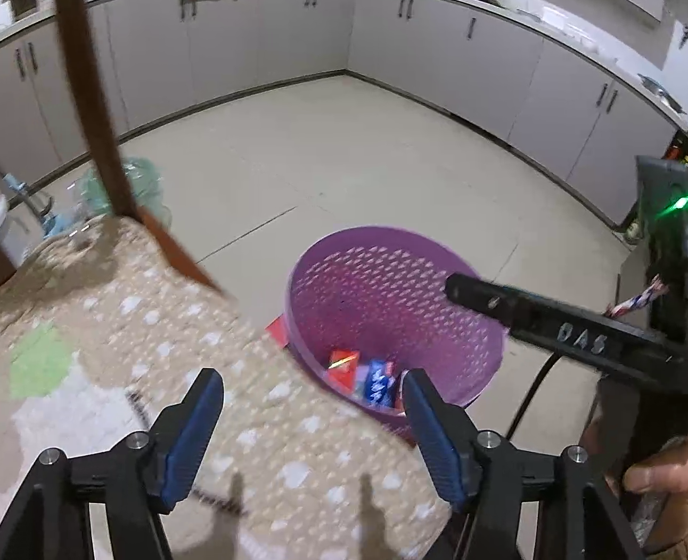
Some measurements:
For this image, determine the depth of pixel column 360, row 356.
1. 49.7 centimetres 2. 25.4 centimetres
1
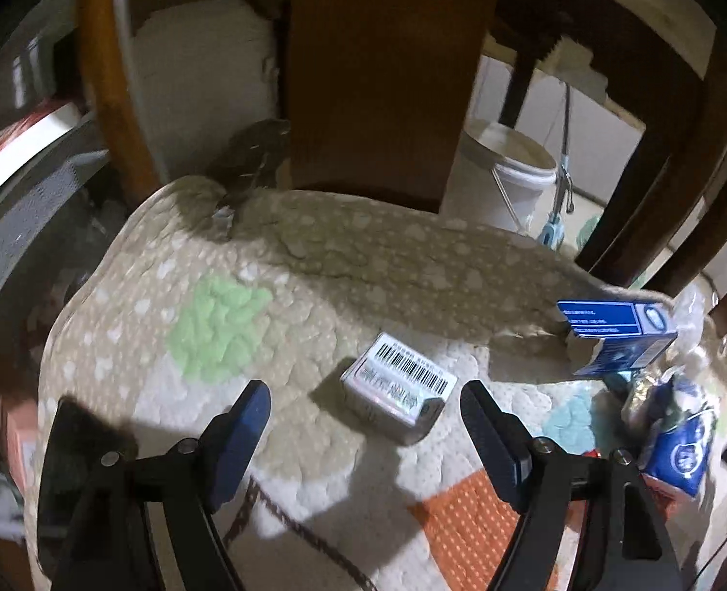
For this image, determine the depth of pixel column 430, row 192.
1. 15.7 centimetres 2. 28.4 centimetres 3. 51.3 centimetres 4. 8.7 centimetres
1
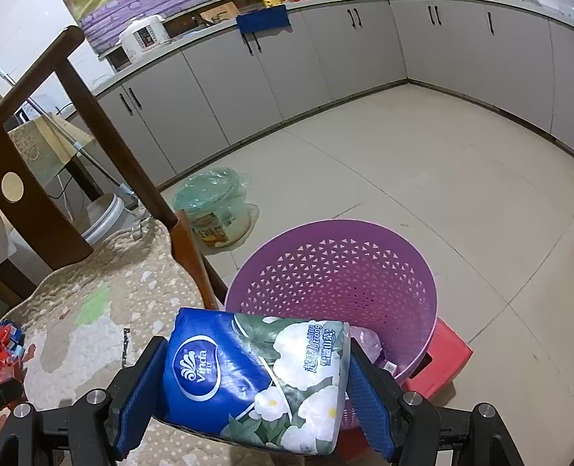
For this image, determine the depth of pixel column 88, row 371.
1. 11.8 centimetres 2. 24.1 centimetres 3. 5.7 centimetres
2
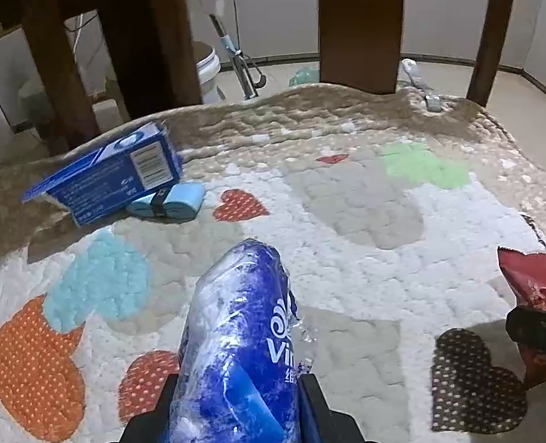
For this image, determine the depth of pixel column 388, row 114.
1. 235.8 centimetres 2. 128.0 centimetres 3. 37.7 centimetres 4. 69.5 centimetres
3
